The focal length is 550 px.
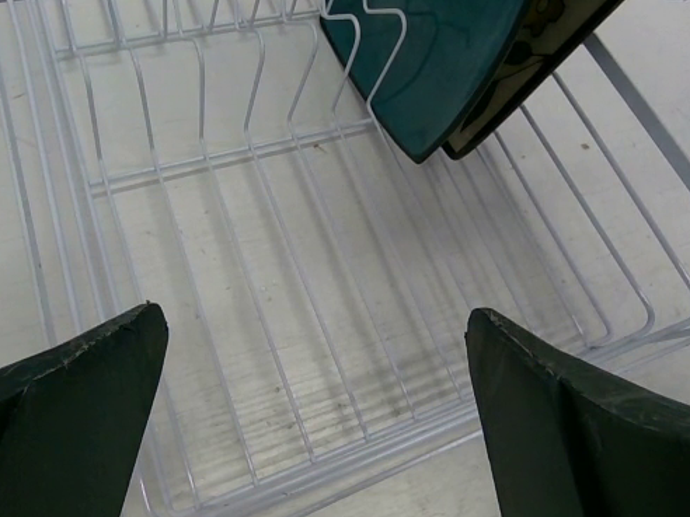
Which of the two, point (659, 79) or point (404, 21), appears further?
point (659, 79)

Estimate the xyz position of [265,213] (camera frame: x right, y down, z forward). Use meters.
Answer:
(-0.050, -0.028, 0.349)

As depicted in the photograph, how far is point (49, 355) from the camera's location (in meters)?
0.104

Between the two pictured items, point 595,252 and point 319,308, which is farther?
point 595,252

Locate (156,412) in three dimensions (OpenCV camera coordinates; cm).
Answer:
(-10.1, 8.3, 29.2)

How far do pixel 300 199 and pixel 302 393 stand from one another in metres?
0.123

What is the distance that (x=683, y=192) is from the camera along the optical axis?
1.386 feet

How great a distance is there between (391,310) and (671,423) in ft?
0.886

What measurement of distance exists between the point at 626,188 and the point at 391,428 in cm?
25.6

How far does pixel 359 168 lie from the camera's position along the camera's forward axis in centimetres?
37.5

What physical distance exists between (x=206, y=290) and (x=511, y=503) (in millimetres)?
241

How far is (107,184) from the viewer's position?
33.2cm

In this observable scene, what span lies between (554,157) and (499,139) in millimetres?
44

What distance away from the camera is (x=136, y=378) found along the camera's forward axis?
0.130 metres

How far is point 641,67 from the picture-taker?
0.469 m

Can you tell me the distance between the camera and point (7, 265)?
0.307 metres

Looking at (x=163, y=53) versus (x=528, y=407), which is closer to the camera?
(x=528, y=407)

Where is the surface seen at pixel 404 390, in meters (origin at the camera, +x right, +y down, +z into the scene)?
(0.034, 0.076, 0.319)

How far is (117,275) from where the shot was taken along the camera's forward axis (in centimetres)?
31.6

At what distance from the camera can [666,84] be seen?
0.466 metres

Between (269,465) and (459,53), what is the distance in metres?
0.248

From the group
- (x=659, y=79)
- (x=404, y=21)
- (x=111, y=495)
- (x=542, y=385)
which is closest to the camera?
(x=542, y=385)

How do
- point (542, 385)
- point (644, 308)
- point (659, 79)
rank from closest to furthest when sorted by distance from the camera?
point (542, 385) < point (644, 308) < point (659, 79)
